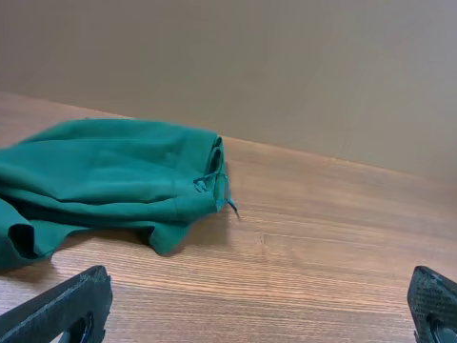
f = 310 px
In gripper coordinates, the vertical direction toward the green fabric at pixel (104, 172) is down.
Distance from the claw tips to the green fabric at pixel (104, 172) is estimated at 32.8 centimetres.
